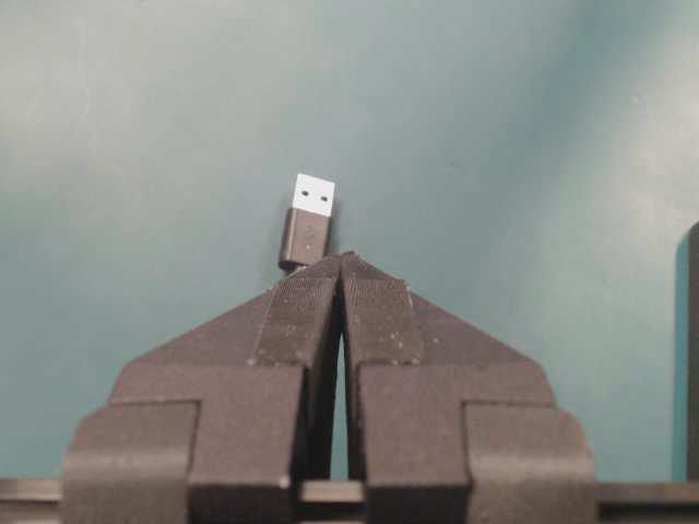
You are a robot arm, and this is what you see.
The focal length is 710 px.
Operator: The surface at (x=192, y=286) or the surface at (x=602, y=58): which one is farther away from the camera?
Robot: the surface at (x=602, y=58)
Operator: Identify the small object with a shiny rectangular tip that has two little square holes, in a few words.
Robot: A USB connector
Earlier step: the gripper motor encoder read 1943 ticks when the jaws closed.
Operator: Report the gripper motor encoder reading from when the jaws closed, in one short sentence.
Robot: The encoder read 1943 ticks when the jaws closed.
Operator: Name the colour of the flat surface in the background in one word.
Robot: Teal
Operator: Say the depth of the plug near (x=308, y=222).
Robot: 20.9 cm
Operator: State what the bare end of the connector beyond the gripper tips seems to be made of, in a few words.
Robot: Shiny metal
